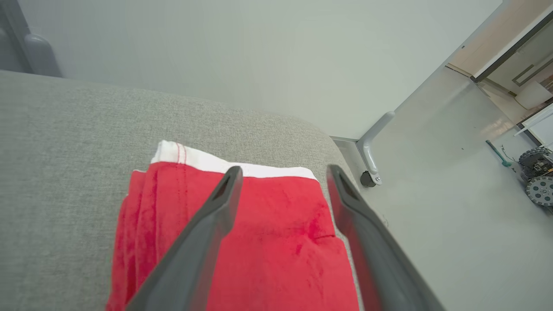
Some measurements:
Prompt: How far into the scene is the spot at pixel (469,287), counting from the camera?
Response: 927 mm

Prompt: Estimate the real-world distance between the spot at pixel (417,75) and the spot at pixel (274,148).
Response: 623 mm

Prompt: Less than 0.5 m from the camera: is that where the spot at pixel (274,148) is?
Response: yes

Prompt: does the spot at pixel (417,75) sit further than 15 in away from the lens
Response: yes

